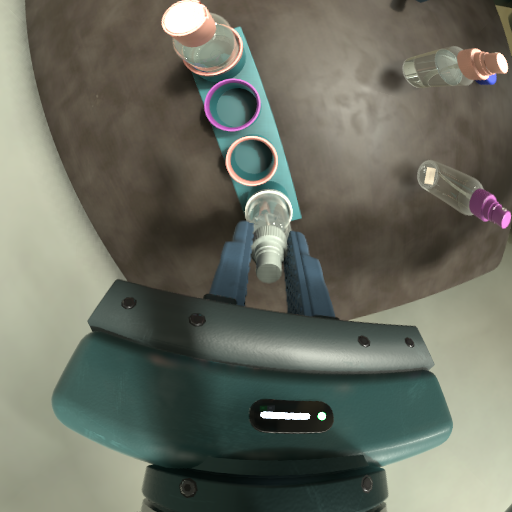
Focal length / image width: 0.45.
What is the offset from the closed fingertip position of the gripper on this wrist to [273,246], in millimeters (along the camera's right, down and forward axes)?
(1, 6, -23)

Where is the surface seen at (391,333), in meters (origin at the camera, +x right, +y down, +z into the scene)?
(0.047, 0.027, 0.067)

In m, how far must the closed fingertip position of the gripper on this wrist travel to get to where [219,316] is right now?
0.097

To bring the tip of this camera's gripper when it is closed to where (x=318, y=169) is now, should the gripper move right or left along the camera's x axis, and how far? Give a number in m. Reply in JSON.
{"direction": "right", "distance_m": 0.050}

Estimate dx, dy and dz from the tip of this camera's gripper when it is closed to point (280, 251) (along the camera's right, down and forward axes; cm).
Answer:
(0.5, 0.9, -2.1)

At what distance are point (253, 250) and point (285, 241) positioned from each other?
0.020m

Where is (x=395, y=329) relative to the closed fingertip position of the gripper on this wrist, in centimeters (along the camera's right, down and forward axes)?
(4.1, 3.7, -8.4)

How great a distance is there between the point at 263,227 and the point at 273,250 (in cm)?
2.3

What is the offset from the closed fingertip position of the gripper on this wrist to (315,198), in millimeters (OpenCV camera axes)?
(50, -45, 63)

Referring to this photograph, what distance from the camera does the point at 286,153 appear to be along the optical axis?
0.633 ft

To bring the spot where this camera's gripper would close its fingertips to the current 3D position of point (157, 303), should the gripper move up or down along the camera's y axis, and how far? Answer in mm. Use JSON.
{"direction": "down", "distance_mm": 25}

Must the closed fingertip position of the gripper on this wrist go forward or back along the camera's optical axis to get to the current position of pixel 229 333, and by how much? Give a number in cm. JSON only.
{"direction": "back", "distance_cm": 9.5}

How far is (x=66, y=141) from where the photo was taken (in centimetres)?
17.9

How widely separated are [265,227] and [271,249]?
0.021 metres

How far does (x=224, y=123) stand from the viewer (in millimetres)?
173

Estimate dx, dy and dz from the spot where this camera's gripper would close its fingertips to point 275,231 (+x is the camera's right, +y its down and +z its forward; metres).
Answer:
(0.003, -0.004, -0.013)

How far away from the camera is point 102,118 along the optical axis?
17.0 cm

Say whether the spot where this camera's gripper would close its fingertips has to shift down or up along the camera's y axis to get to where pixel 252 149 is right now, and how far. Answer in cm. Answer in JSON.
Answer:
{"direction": "up", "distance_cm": 8.4}

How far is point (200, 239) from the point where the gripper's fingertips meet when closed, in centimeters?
11.8

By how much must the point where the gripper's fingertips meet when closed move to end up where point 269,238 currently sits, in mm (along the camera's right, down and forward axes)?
(-1, 1, -19)
